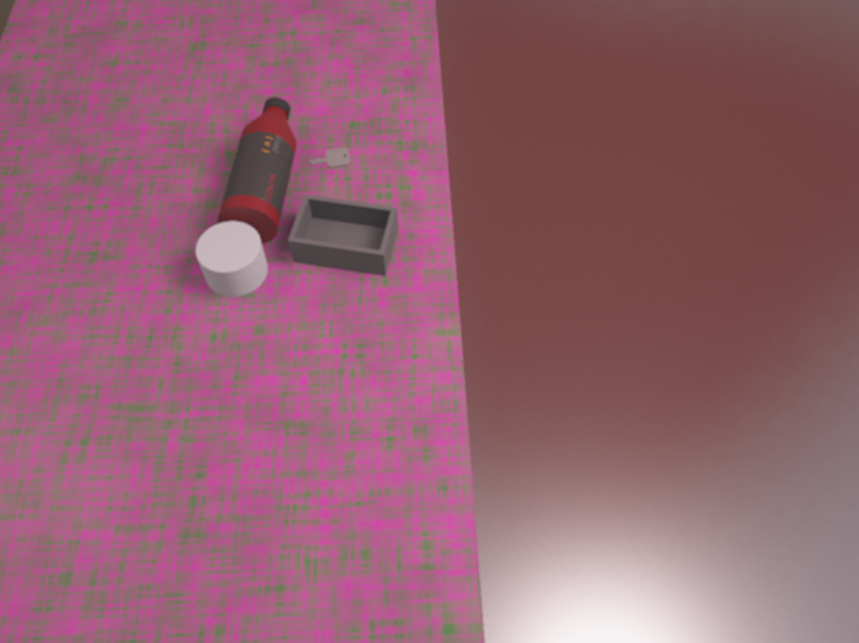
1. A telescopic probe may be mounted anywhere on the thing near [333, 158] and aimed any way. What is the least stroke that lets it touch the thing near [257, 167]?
1.9 cm
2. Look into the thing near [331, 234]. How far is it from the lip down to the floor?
3.1 cm
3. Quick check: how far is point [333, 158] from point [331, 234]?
11.1 cm
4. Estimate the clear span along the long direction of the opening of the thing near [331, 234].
8.8 cm
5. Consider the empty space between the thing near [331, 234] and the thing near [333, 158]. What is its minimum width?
7.2 cm
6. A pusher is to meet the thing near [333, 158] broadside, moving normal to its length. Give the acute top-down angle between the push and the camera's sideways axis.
79 degrees
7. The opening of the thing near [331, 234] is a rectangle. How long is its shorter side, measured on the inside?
5.2 cm
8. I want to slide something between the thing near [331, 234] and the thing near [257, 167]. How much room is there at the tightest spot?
1.8 cm
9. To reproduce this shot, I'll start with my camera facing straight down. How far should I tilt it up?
32 degrees
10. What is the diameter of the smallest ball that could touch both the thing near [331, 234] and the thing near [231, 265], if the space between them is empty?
2.6 cm
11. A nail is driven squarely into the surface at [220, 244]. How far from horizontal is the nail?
90 degrees
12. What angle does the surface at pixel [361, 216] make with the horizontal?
90 degrees
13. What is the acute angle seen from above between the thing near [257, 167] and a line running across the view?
86 degrees
